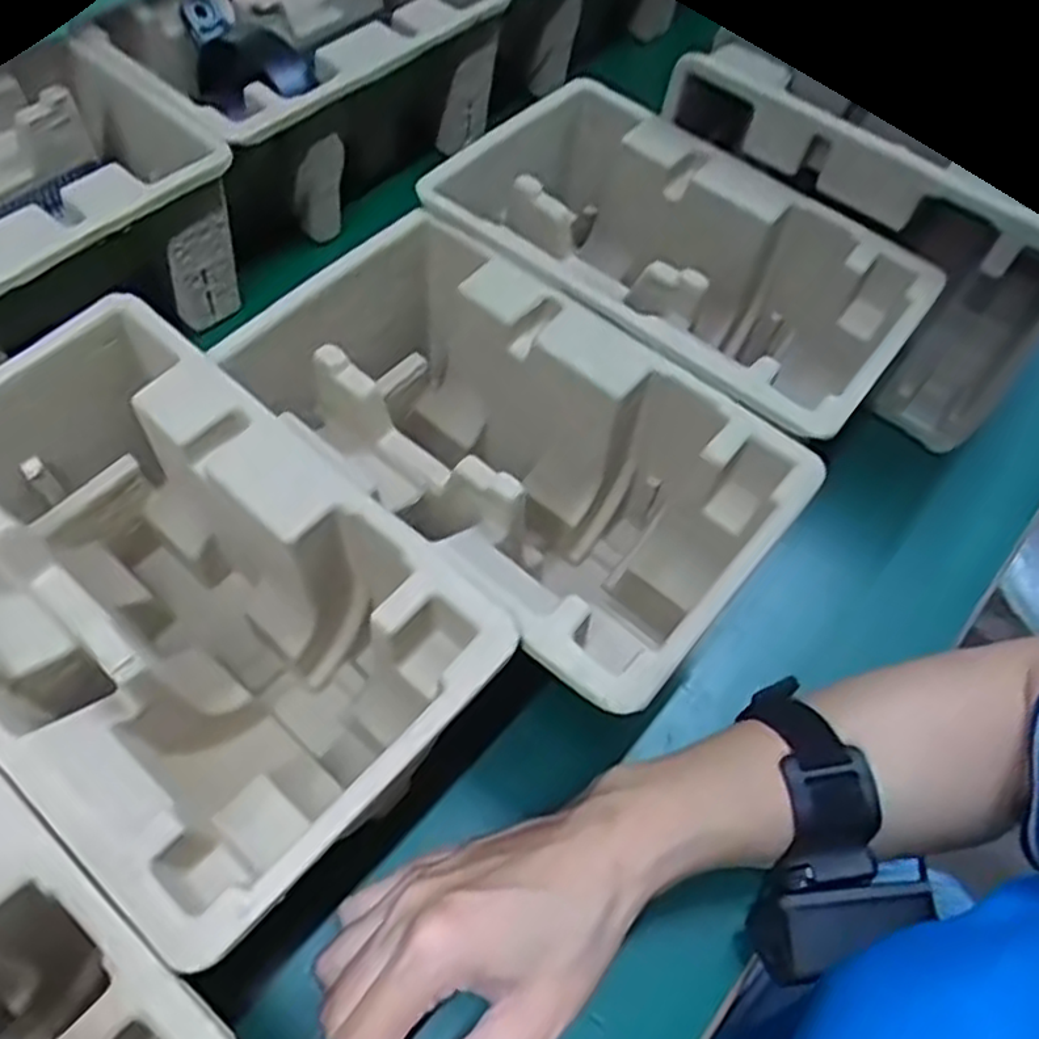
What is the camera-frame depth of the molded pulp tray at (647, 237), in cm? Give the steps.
Edge pixels: (486, 133), (884, 371)
Physical size parallel to the image plane: about 23.9 cm
Size in pixels = sqrt((884 - 486)^2 + (371 - 133)^2) = 464 px
Focal length: about 860 px
Depth = focal length * physical size / size in pixels = 860 * 23.9 / 464 = 44.3 cm
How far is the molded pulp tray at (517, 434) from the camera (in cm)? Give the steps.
Edge pixels: (316, 275), (729, 600)
Physical size parallel to the image plane: about 23.7 cm
Size in pixels = sqrt((729 - 316)^2 + (600 - 275)^2) = 526 px
Depth = focal length * physical size / size in pixels = 860 * 23.7 / 526 = 38.7 cm
